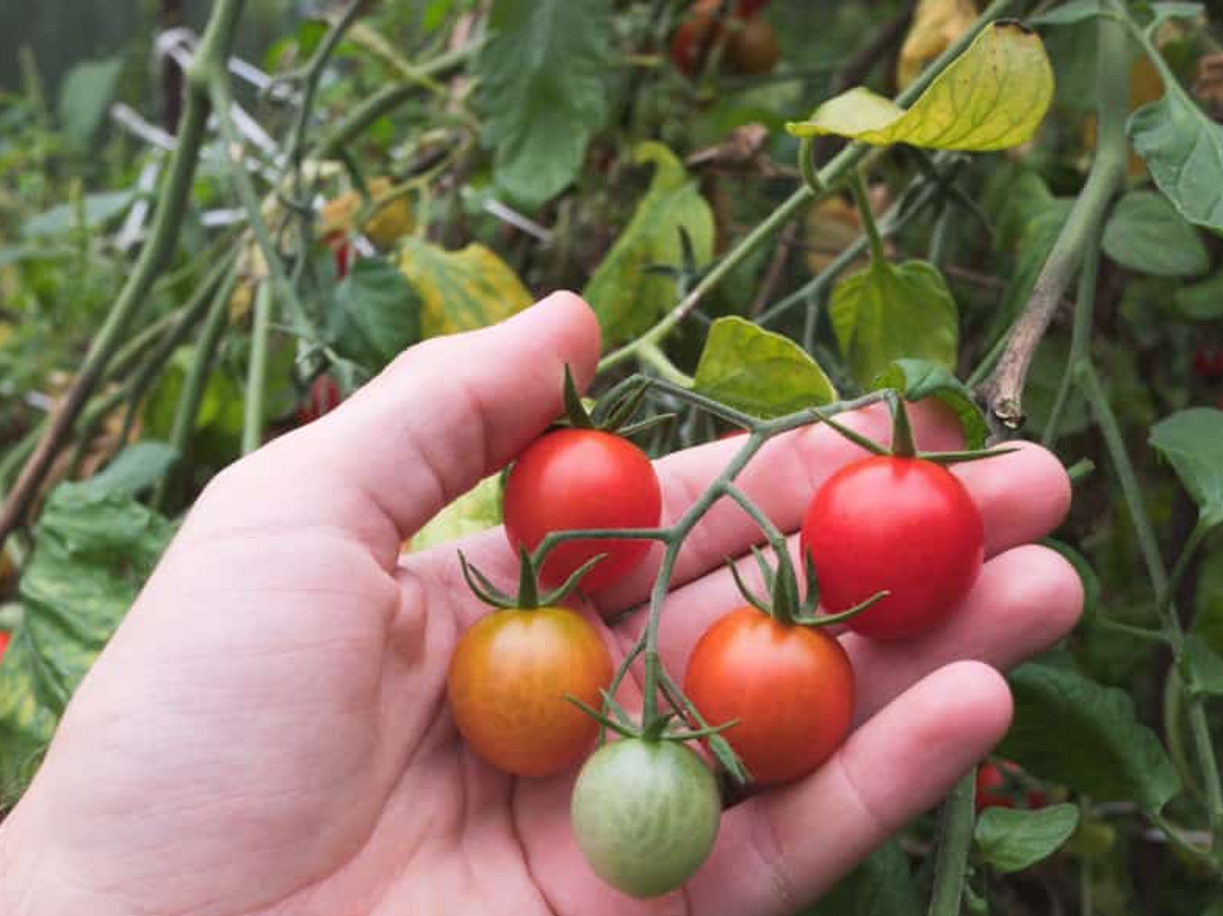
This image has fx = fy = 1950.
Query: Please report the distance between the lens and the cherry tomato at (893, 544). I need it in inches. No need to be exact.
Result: Along the camera's viewing axis, the cherry tomato at (893, 544) is 14 in out.
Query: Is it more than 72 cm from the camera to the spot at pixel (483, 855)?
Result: no
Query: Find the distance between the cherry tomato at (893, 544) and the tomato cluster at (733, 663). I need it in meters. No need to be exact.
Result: The tomato cluster at (733, 663) lies at a distance from the cherry tomato at (893, 544) of about 0.04 m.
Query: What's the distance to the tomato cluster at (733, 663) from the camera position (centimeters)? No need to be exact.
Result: The z-distance from the camera to the tomato cluster at (733, 663) is 35 cm.
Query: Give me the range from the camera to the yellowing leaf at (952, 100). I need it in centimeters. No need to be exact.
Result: The z-distance from the camera to the yellowing leaf at (952, 100) is 35 cm.
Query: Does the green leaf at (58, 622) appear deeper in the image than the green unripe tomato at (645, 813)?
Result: yes
